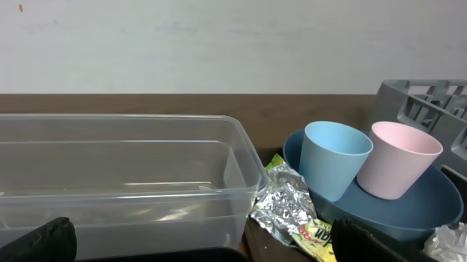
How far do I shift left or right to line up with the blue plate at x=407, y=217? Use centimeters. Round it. Right: 25 cm
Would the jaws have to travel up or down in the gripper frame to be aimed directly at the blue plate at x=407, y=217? Down
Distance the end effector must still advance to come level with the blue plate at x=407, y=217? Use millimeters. 179 mm
